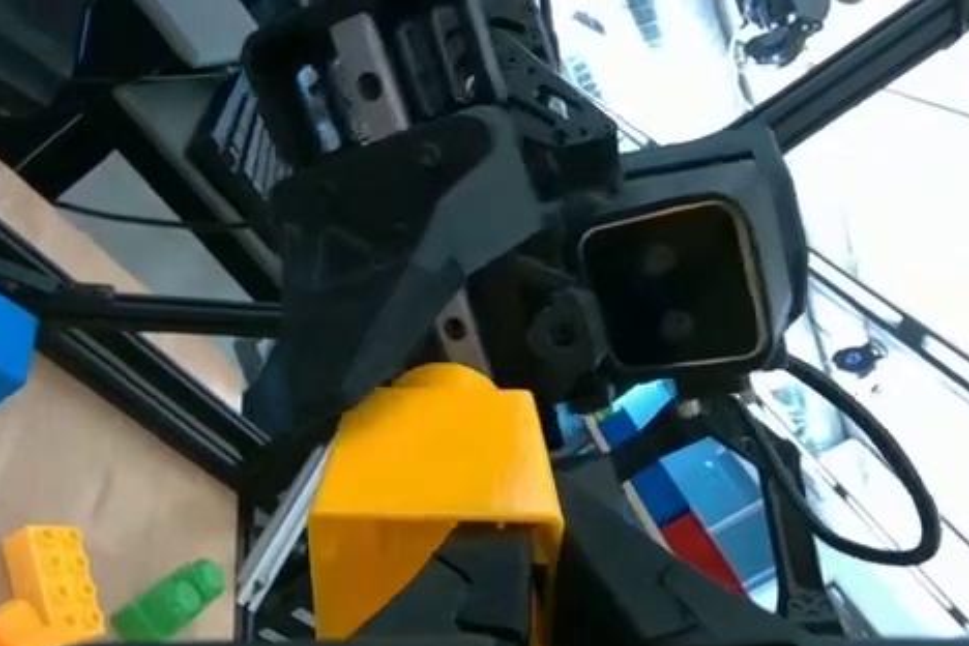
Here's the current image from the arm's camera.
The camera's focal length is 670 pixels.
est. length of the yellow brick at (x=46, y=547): 2 inches
